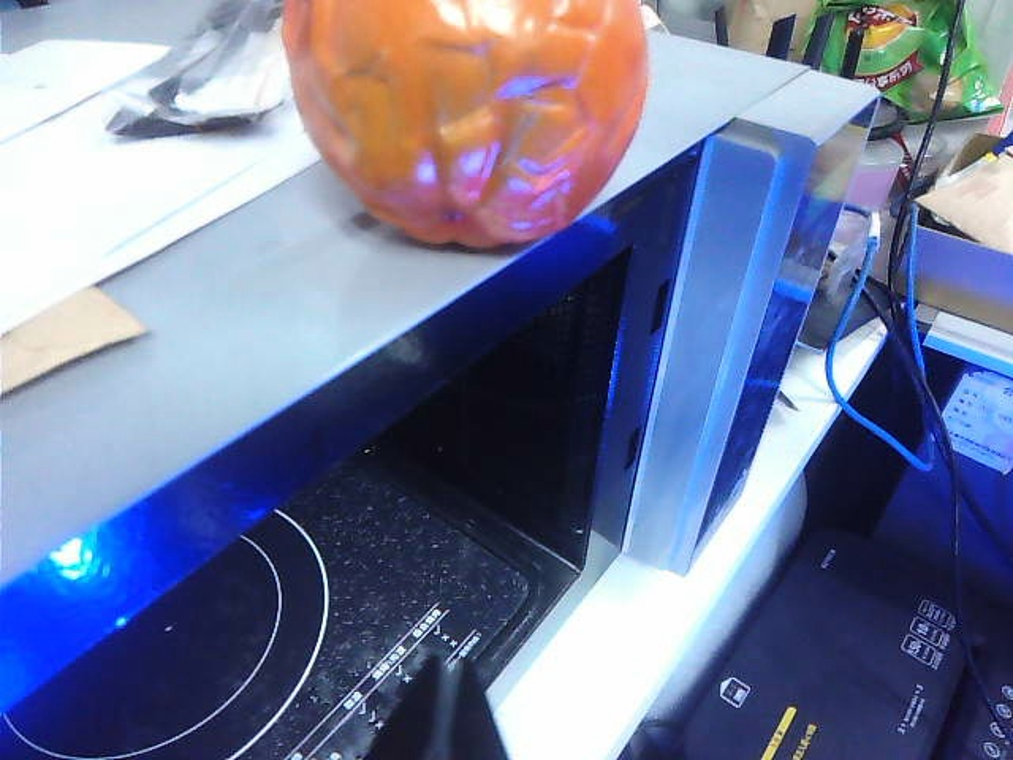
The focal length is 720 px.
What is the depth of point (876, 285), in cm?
63.1
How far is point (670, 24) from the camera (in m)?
1.070
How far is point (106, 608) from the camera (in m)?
0.115
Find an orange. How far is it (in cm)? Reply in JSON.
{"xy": [467, 113], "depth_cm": 12.9}
